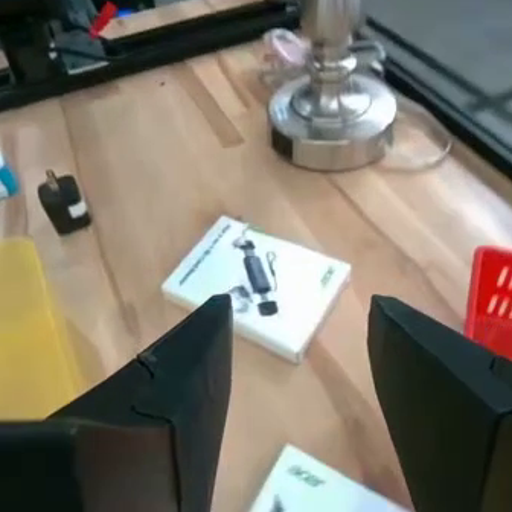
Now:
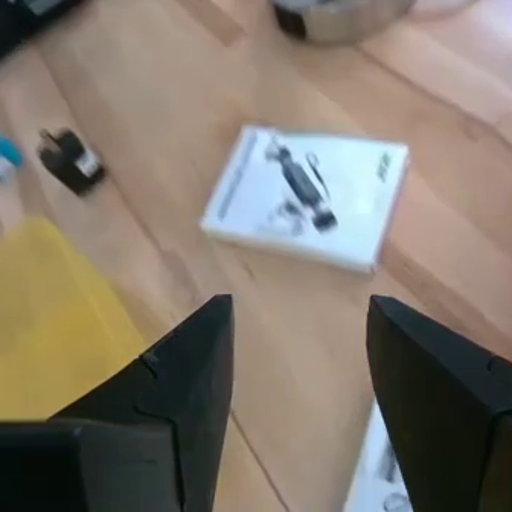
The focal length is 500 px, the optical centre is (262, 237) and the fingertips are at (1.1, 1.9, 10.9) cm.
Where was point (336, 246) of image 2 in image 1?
[272, 332]
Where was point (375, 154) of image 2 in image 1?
[323, 265]
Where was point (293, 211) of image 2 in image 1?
[244, 294]
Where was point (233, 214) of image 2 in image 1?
[192, 284]
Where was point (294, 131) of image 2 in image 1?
[262, 230]
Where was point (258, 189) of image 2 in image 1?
[219, 269]
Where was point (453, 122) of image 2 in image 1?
[391, 257]
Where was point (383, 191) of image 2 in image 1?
[322, 296]
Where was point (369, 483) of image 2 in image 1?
out of view
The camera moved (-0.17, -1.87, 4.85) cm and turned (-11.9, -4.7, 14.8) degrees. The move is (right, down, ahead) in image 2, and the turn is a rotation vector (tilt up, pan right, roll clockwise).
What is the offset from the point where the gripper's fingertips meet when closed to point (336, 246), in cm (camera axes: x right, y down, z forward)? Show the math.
In image 1: (272, 332)
Lens distortion: small
Without the rotation = (272, 332) rotated by (11.9, 4.7, -14.8) degrees = (323, 217)
Parallax in y = 217 − 246 = -29 px
Pixels from centre = 217 − 237 = -20 px
Depth = (focal length × move down − pixels from centre × move ahead) ÷ parallax = (500 × (-1.87) − (-20) × 4.85) ÷ (-29) = (-935 − (-97)) ÷ (-29) = -838 ÷ (-29) = 28.9 cm
Right of the camera = (x − centre x) × depth ÷ focal length = (336 − 262) × 28.9 ÷ 500 = 4.3 cm
Down from the camera = (y − centre y) × depth ÷ focal length = (246 − 237) × 28.9 ÷ 500 = 0.5 cm
From the fingertips = (right, down, depth) − fingertips = (4.3, 0.5, 28.9) − (1.1, 1.9, 10.9) = (3.2, -1.4, 18.0) cm
Would closing now pinch that exact spot? no
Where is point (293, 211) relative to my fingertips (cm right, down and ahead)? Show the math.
In image 1: (244, 294)
Lens distortion: small
Without the rotation = (244, 294) rotated by (11.9, 4.7, -14.8) degrees = (286, 188)
Parallax in y = 188 − 211 = -23 px
Pixels from centre = 188 − 237 = -49 px
Depth = (focal length × move down − pixels from centre × move ahead) ÷ parallax = (500 × (-1.87) − (-49) × 4.85) ÷ (-23) = (-935 − (-237.65)) ÷ (-23) = -697.35 ÷ (-23) = 30.3 cm
Right of the camera = (x − centre x) × depth ÷ focal length = (293 − 262) × 30.3 ÷ 500 = 1.9 cm
Down from the camera = (y − centre y) × depth ÷ focal length = (211 − 237) × 30.3 ÷ 500 = -1.6 cm
From the fingertips = (right, down, depth) − fingertips = (1.9, -1.6, 30.3) − (1.1, 1.9, 10.9) = (0.8, -3.5, 19.4) cm
Would closing now pinch that exact spot? no
